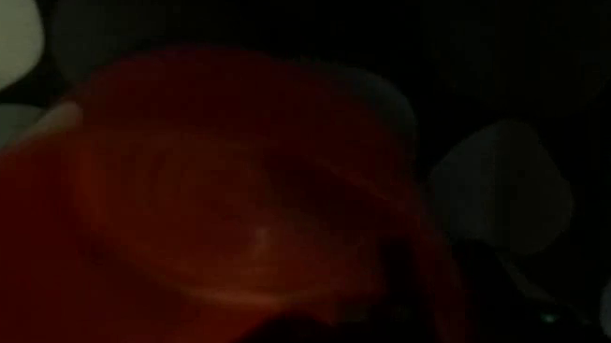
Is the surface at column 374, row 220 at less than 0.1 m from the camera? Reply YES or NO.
NO.

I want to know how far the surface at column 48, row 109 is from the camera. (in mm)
162 mm.

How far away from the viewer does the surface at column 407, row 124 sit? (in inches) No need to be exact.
6 in.

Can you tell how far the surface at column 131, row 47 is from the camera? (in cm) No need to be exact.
16 cm.

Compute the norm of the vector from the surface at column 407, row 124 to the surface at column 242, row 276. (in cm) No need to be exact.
8 cm.

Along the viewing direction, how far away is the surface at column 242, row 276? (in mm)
203 mm.

